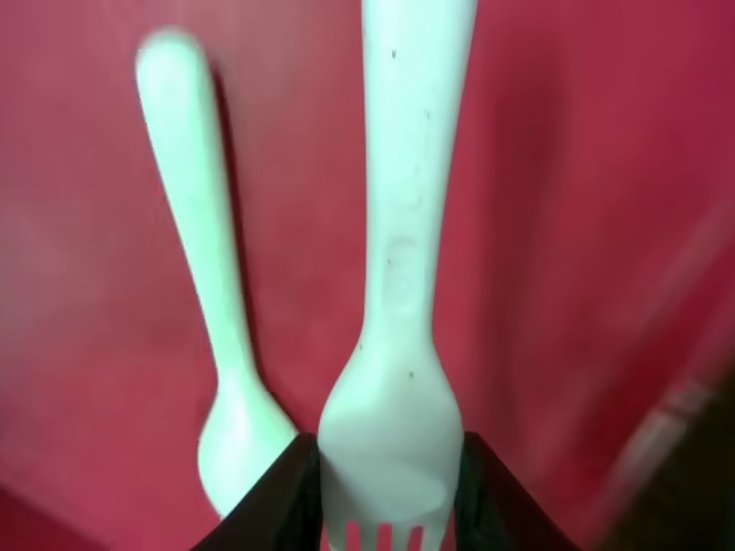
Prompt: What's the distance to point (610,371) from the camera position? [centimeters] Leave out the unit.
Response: 15

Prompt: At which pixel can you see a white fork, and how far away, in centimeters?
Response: (408,230), 8 centimeters

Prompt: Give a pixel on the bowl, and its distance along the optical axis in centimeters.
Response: not in this picture

